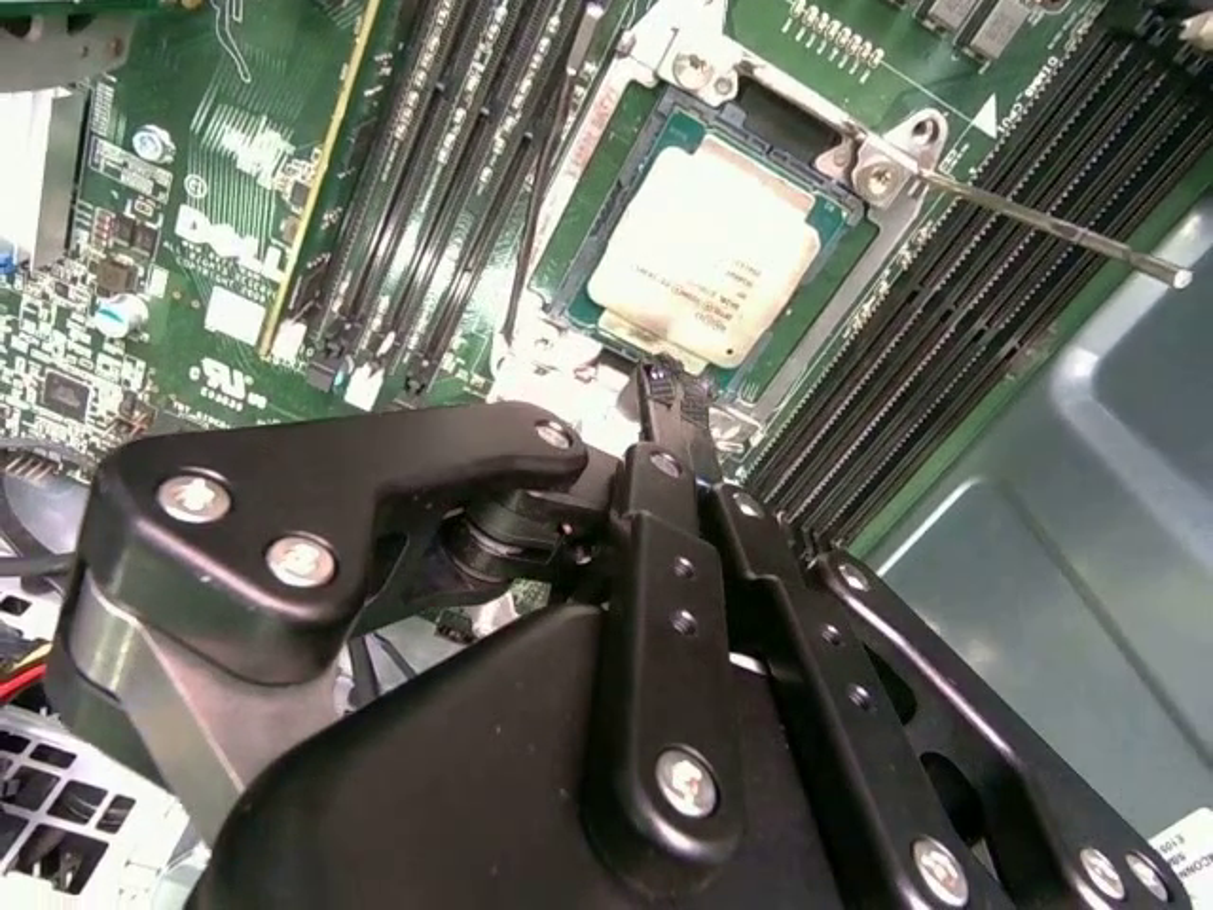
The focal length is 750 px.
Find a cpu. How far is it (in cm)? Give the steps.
Location: (711, 245)
Opposite edges: (656, 337), (760, 168)
Size in pixels = √((760 − 656)² + (337 − 168)²) = 198 px
Actual size ≈ 4.4 cm
Distance = focal length × actual size ÷ size in pixels = 750 × 4.4 ÷ 198 = 16.7 cm
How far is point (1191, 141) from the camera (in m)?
0.158
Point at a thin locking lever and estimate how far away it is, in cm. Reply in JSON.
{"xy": [1064, 234], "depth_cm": 11.9}
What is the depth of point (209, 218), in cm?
17.5
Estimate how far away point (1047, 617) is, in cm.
16.0
